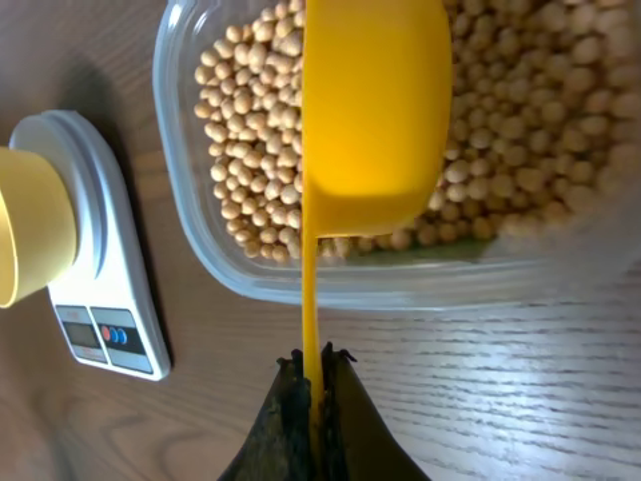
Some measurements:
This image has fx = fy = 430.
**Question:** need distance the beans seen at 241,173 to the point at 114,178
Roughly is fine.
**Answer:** 18 cm

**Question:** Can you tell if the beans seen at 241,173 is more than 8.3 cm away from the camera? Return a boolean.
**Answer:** true

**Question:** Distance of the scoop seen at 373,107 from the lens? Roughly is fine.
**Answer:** 9 cm

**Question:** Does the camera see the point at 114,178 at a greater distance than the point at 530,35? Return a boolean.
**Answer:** true

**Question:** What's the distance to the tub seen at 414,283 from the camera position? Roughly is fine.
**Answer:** 12 cm

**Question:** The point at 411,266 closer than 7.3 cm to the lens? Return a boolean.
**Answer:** false

